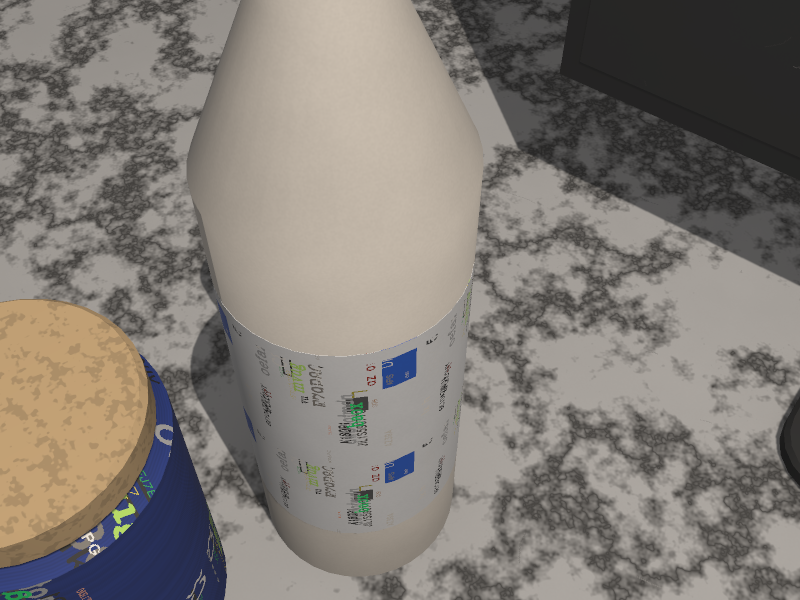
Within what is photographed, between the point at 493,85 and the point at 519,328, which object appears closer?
the point at 519,328

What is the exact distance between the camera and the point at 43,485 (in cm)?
24.4

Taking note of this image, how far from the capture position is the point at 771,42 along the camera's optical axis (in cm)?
35.7

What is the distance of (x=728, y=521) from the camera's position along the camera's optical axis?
0.382 meters

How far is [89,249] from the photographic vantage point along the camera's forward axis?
47.1 centimetres

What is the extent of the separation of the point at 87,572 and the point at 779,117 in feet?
0.984

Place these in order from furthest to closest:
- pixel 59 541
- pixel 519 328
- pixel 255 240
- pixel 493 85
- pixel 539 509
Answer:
pixel 493 85, pixel 519 328, pixel 539 509, pixel 59 541, pixel 255 240

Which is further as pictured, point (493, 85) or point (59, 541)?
point (493, 85)

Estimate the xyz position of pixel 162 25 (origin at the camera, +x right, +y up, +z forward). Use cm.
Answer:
(-14.5, 16.8, 58.2)

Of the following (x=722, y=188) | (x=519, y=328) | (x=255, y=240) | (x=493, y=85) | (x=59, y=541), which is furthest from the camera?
(x=493, y=85)

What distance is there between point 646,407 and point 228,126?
26.2 centimetres

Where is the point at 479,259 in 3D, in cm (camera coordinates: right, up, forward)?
(3.9, 2.0, 46.7)

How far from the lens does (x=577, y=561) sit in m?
0.372

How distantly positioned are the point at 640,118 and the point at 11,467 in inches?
15.53

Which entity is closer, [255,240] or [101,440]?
[255,240]

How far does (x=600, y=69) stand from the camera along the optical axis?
0.415 m

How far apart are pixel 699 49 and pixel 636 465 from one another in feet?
0.560

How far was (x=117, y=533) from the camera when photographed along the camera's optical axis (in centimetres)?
25.7

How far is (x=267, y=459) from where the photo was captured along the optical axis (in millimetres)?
319

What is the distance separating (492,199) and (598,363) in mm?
110

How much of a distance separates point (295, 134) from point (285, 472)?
143mm

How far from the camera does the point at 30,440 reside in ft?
0.828

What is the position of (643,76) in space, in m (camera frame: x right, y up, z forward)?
(0.103, 0.095, 0.403)
